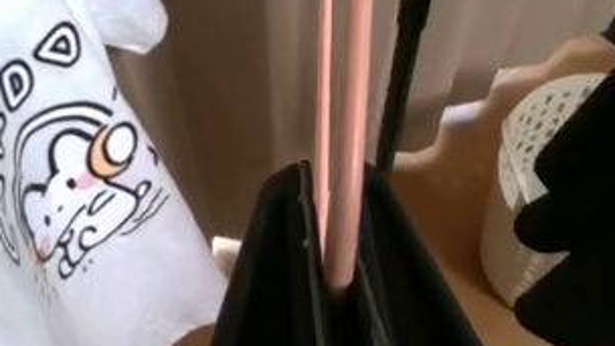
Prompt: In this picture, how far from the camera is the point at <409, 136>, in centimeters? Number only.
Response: 139.3

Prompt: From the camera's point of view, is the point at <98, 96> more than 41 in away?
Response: No.

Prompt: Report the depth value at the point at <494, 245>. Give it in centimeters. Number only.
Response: 118.2

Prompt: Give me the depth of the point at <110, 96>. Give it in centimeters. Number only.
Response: 50.0

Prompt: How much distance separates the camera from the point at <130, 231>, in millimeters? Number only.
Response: 626

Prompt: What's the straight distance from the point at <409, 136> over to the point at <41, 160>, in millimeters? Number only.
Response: 1000

